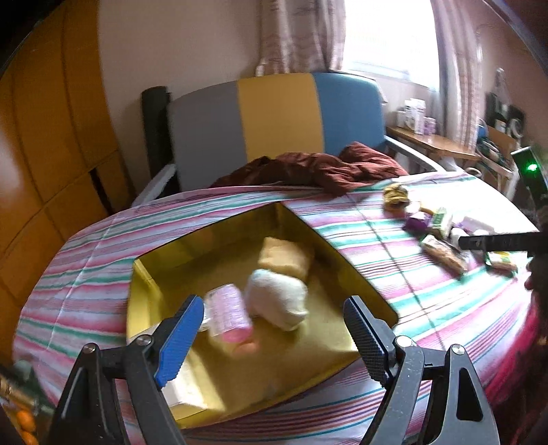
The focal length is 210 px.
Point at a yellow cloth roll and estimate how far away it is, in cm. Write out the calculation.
Pixel: (284, 257)
Edges: (260, 251), (310, 265)
Span in the image = sqrt((310 - 260)^2 + (265 - 251)^2) = 52 px
True span: about 7.2 cm
Distance = focal length * true span / span in the image = 210 * 7.2 / 52 = 29.1 cm
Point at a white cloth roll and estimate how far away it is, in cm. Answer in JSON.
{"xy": [279, 300], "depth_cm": 21.0}
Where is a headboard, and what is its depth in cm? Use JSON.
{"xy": [274, 116], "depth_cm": 86.8}
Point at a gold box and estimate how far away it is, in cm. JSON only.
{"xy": [334, 259], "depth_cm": 26.4}
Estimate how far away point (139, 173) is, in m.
1.20
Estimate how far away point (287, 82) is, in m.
0.81
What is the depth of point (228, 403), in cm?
17.1
